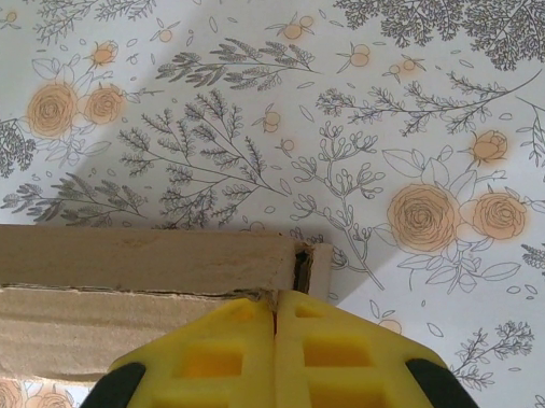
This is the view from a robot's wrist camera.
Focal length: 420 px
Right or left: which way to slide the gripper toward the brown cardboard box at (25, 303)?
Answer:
left
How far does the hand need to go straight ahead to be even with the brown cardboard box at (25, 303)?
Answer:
around 15 mm
